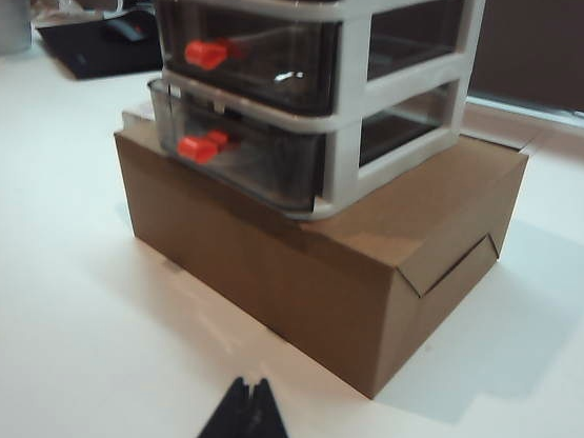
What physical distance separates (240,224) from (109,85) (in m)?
0.55

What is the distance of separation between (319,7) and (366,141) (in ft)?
0.33

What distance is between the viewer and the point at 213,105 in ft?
0.85

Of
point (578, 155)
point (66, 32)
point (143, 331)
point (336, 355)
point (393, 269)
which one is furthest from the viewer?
point (66, 32)

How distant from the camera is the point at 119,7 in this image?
1.19 meters

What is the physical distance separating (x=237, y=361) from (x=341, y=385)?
0.06 meters

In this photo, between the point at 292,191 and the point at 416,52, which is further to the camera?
the point at 416,52

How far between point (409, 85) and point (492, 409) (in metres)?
0.18

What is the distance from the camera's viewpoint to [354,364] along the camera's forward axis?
0.26 m

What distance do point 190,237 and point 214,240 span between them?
0.090 ft

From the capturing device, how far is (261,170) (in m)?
0.24

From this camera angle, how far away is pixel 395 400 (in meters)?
0.26

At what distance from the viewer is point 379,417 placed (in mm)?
253

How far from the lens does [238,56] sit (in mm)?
228

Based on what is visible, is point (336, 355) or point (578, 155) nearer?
point (336, 355)

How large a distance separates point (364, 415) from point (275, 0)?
20.6 cm

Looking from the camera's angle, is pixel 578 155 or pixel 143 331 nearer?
pixel 143 331

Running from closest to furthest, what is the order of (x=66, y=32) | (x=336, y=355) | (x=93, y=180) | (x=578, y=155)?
(x=336, y=355), (x=93, y=180), (x=578, y=155), (x=66, y=32)

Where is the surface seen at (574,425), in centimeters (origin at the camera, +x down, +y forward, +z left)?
(10.8, 24.9, -14.7)

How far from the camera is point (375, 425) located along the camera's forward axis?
0.25 metres

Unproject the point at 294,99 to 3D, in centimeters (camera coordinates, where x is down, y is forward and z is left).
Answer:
(-5.5, 21.8, -0.1)

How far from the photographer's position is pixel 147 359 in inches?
11.19

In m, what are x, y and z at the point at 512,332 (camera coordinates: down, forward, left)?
(0.072, 0.305, -0.141)
